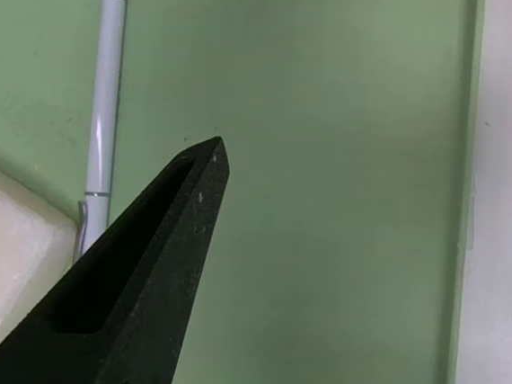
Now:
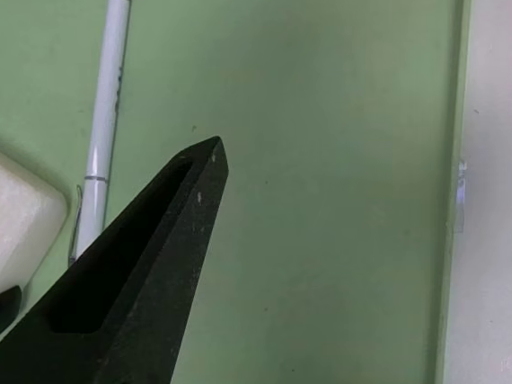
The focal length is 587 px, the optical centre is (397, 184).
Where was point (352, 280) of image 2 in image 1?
[358, 296]
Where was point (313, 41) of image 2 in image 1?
[314, 44]
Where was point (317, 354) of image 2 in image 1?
[323, 372]
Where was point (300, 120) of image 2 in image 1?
[302, 129]
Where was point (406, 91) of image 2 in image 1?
[413, 99]
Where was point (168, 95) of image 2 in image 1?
[161, 101]
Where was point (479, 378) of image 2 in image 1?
out of view
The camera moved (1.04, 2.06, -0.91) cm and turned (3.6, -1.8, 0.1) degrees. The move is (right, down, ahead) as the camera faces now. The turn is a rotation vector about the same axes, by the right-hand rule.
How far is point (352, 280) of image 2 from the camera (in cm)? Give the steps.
In image 1: (358, 296)
Lens distortion: small
Corrected for the turn = (358, 296) rotated by (-3.6, 1.8, -0.1) degrees = (376, 335)
Parallax in y = 335 - 280 = 55 px
Pixels from centre = 335 - 184 = 151 px
Depth = (focal length * move down - pixels from centre * move ahead) / parallax = (587 * 2.06 - 151 * (-0.91)) / 55 = (1209.22 - (-137.41)) / 55 = 1346.63 / 55 = 24.5 cm
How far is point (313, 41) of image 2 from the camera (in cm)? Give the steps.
In image 1: (314, 44)
Lens distortion: small
Corrected for the turn = (314, 44) rotated by (-3.6, 1.8, -0.1) degrees = (333, 83)
Parallax in y = 83 - 41 = 42 px
Pixels from centre = 83 - 184 = -101 px
Depth = (focal length * move down - pixels from centre * move ahead) / parallax = (587 * 2.06 - (-101) * (-0.91)) / 42 = (1209.22 - 91.91) / 42 = 1117.31 / 42 = 26.6 cm
